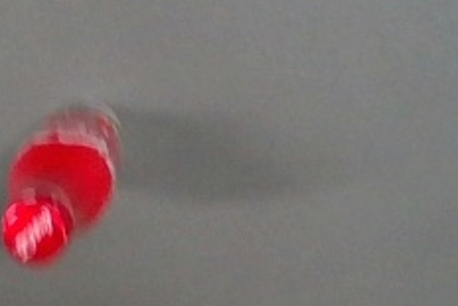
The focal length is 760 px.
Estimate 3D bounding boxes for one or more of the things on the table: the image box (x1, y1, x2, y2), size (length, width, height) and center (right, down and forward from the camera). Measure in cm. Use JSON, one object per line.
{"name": "red bottle", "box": [2, 107, 120, 265], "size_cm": [4.5, 4.2, 17.5], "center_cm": [-7.8, 0.3, 37.4]}

